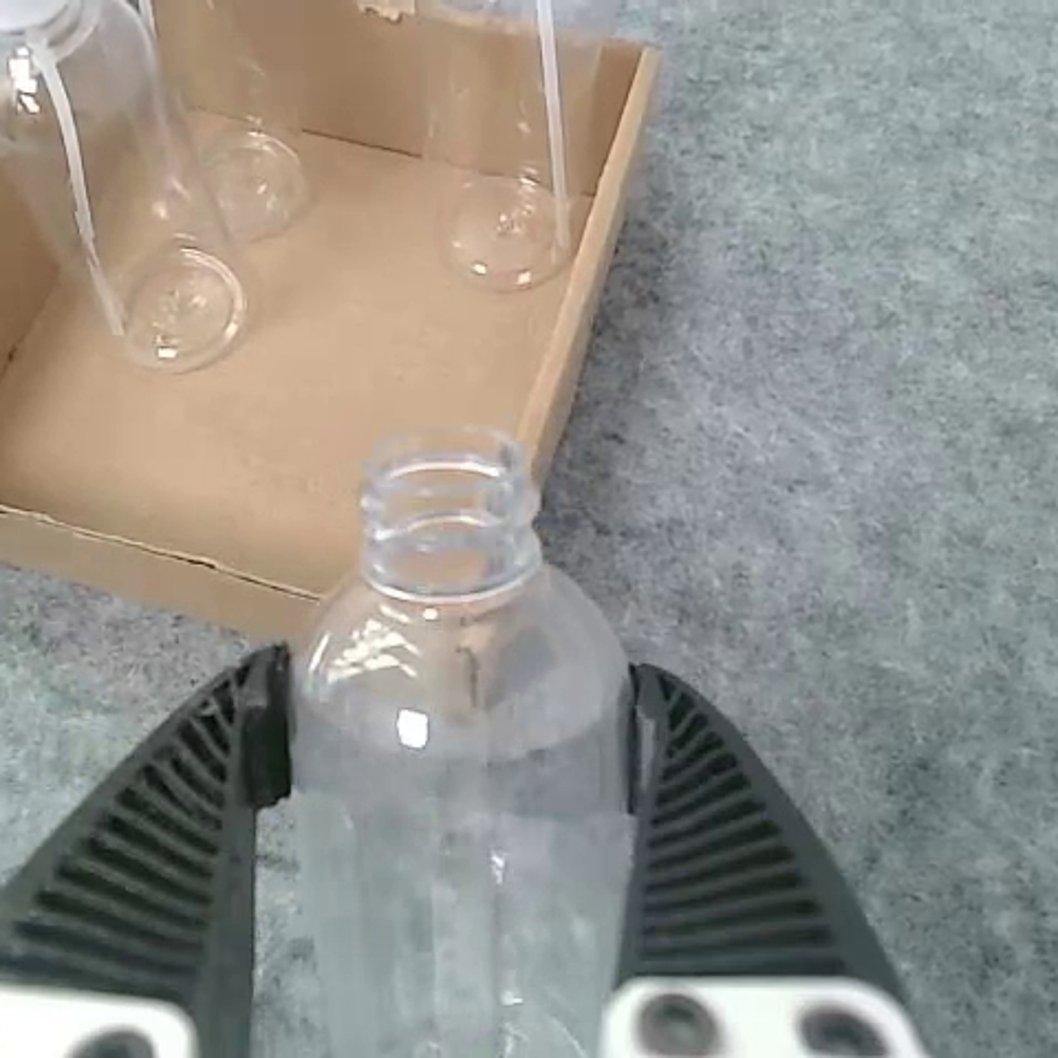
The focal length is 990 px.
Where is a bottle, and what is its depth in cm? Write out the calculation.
Position in the image: (459, 737)
Edge pixels: (291, 748), (626, 741)
Size in the image = sqrt((626 - 291)^2 + (748 - 741)^2) = 335 px
Actual size: about 4.5 cm
Depth = focal length * actual size / size in the image = 990 * 4.5 / 335 = 13.3 cm
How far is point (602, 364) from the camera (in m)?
0.272
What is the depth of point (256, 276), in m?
0.284
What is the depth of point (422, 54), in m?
0.263
